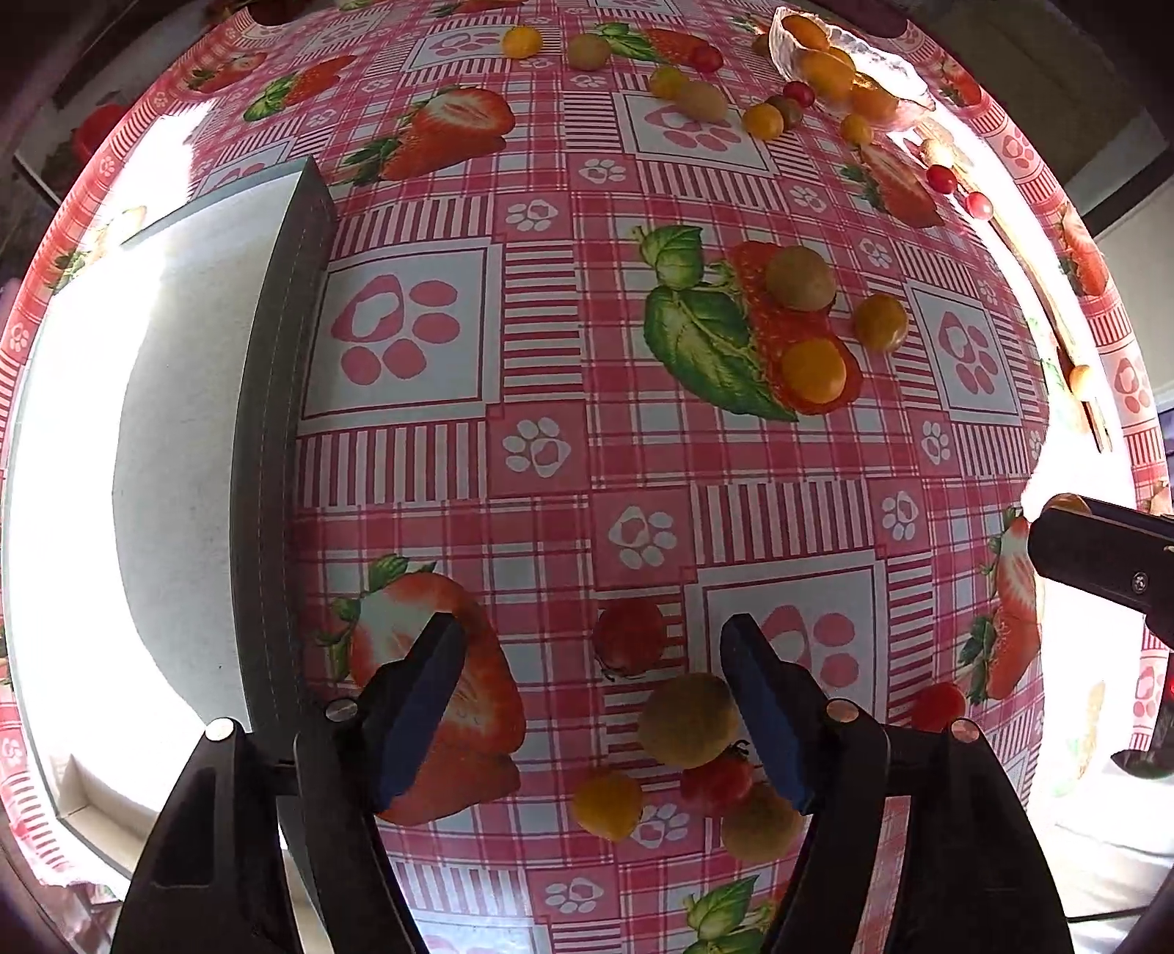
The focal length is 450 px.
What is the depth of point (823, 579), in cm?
13.2
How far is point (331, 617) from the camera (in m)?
0.119
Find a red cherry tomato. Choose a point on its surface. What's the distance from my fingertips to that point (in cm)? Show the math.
Where the fingertips would meet: at (590, 619), depth ≈ 13.1 cm
Red cherry tomato: at (630, 635), depth ≈ 11.9 cm
Forward = object depth − fingertip depth = 11.9 − 13.1 = -1.2 cm
Right of the fingertips ≈ 1.1 cm
Down from the fingertips ≈ 0.1 cm
Distance = √(forward² + right² + down²) = √((-1.2)² + 1.1² + 0.1²) = 1.6 cm
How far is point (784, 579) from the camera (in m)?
0.131
